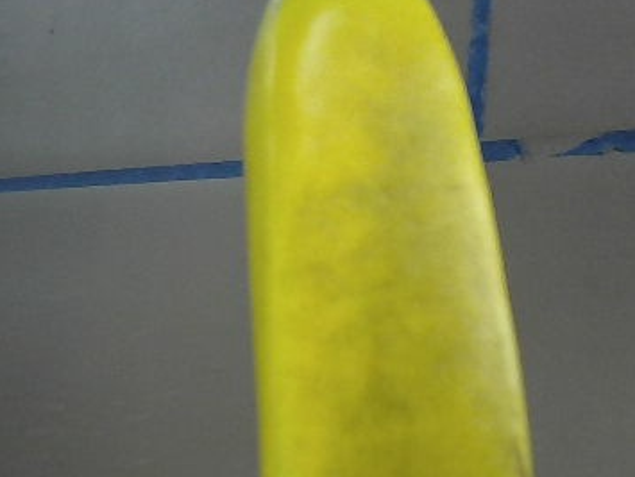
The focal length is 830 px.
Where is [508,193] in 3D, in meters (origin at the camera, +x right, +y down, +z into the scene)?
(0.087, -0.020, 0.380)

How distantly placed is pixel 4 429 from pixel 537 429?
0.35 meters

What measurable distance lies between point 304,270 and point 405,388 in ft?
0.07

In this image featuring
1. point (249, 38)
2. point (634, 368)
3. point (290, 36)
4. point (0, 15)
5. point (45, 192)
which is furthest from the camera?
point (0, 15)

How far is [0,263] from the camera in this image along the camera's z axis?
56.9 centimetres

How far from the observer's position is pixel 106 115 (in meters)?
0.54

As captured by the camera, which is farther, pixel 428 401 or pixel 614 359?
pixel 614 359

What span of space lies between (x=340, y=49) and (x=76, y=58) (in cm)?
48.6

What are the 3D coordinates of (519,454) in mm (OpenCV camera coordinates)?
(27, 28, 108)

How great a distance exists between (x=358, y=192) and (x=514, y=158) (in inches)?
11.16

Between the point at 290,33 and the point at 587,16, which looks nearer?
the point at 290,33

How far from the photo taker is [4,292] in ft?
1.84

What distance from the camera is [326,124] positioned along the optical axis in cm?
11.7

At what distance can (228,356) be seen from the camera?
44.7cm

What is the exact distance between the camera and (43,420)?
51.6 centimetres

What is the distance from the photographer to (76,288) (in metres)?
0.52

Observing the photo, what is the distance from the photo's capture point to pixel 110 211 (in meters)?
0.52

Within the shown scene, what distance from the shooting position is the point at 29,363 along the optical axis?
53.3 centimetres

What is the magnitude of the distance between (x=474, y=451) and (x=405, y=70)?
5.6 cm

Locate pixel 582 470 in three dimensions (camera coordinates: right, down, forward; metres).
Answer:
(0.109, 0.096, 0.337)

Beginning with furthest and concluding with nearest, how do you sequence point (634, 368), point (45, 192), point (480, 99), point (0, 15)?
point (0, 15), point (45, 192), point (480, 99), point (634, 368)

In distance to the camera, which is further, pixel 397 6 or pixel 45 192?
pixel 45 192

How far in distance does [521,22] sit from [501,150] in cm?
6.3
